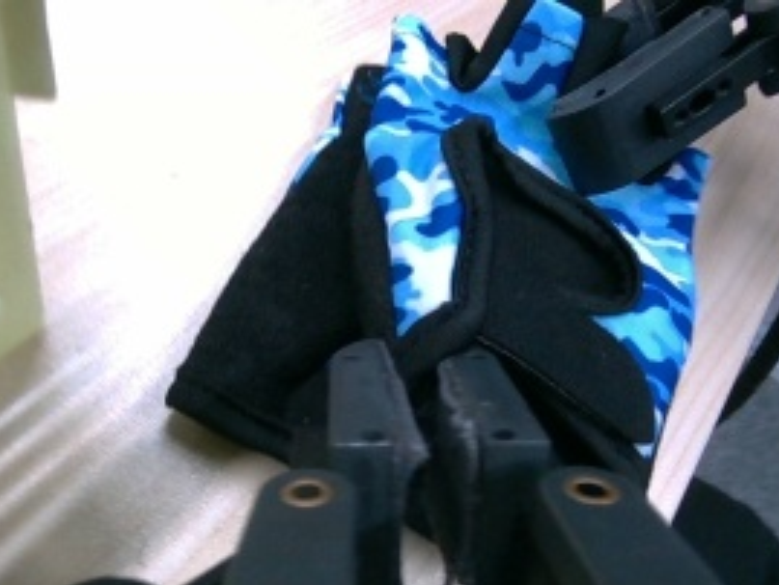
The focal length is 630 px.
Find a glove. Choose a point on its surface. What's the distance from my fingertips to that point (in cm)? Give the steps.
Where the fingertips would meet: pixel (412, 389), depth: about 11.4 cm
Glove: pixel (531, 270), depth: about 12.7 cm
Forward = object depth - fingertip depth = 12.7 - 11.4 = 1.3 cm
Right of the fingertips: about 2.5 cm
Down from the fingertips: about -2.3 cm
Distance = sqrt(forward^2 + right^2 + down^2) = sqrt(1.3^2 + 2.5^2 + (-2.3)^2) = 3.6 cm
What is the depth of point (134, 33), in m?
0.165
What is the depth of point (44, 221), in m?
0.132
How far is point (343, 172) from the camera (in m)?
0.149
